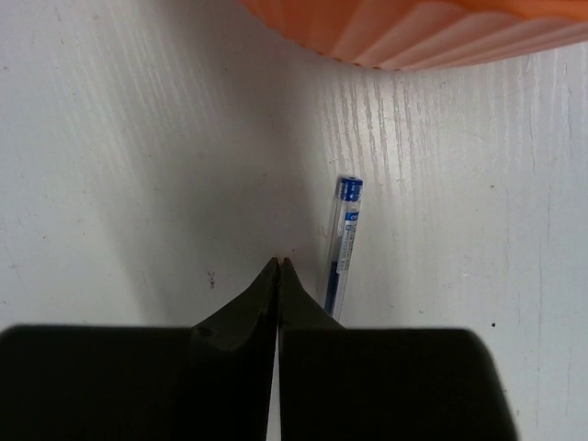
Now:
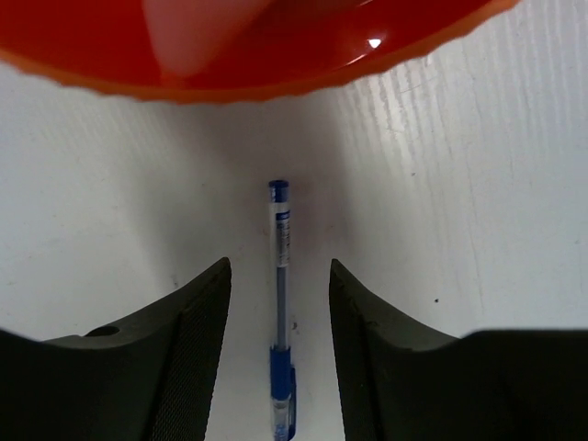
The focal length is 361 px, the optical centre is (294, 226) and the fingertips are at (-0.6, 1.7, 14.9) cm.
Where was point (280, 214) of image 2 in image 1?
[350, 214]
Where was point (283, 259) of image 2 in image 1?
[344, 265]
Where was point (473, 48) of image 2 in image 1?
[574, 60]
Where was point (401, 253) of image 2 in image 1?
[465, 269]
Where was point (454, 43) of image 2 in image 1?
[557, 53]
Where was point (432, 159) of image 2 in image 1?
[514, 172]
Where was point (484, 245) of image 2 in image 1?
[552, 269]
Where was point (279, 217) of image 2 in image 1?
[349, 217]
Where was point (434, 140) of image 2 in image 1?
[519, 152]
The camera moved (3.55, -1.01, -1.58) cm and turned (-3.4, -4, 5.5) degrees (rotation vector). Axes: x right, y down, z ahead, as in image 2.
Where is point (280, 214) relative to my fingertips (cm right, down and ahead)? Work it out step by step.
Match in image 1: (350, 214)
Lens distortion: small
Corrected for the turn = (350, 214) rotated by (3.4, 4, -5.5) degrees = (374, 186)
Parallax in x = 374 − 280 = 94 px
Pixels from centre = 374 − 294 = 80 px
Depth = (focal length × move right − pixels from centre × move ahead) ÷ parallax = (361 × 3.55 − 80 × (-1.58)) ÷ 94 = (1281.55 − (-126.4)) ÷ 94 = 1407.95 ÷ 94 = 15.0 cm
Right of the camera = (x − centre x) × depth ÷ focal length = (280 − 294) × 15.0 ÷ 361 = -0.6 cm
Down from the camera = (y − centre y) × depth ÷ focal length = (214 − 226) × 15.0 ÷ 361 = -0.5 cm
Offset = (right, down, depth) − fingertips = (-0.6, -0.5, 15.0) − (-0.6, 1.7, 14.9) = (0.0, -2.2, 0.1) cm
Is that point where the fingertips would close? no
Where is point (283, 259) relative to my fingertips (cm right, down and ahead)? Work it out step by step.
Match in image 1: (344, 265)
Lens distortion: small
Corrected for the turn = (344, 265) rotated by (3.4, 4, -5.5) degrees = (372, 238)
Parallax in x = 372 − 283 = 89 px
Pixels from centre = 372 − 294 = 78 px
Depth = (focal length × move right − pixels from centre × move ahead) ÷ parallax = (361 × 3.55 − 78 × (-1.58)) ÷ 89 = (1281.55 − (-123.24)) ÷ 89 = 1404.79 ÷ 89 = 15.8 cm
Right of the camera = (x − centre x) × depth ÷ focal length = (283 − 294) × 15.8 ÷ 361 = -0.5 cm
Down from the camera = (y − centre y) × depth ÷ focal length = (259 − 226) × 15.8 ÷ 361 = 1.4 cm
Offset = (right, down, depth) − fingertips = (-0.5, 1.4, 15.8) − (-0.6, 1.7, 14.9) = (0.1, -0.3, 0.9) cm
Is that point where the fingertips would close? maybe
